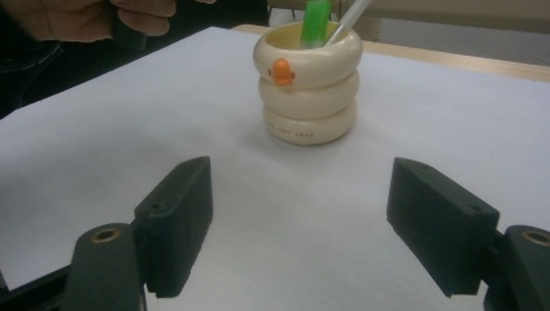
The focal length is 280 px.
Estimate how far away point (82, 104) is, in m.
0.422
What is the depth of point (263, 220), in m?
0.230
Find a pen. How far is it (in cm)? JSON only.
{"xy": [352, 16], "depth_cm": 24.8}
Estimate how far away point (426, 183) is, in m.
0.079
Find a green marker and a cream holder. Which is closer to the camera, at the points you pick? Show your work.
Green marker: pixel (315, 14), depth ≈ 26.9 cm
Cream holder: pixel (308, 84), depth ≈ 24.2 cm
Depths: 24.2 < 26.9
Answer: cream holder
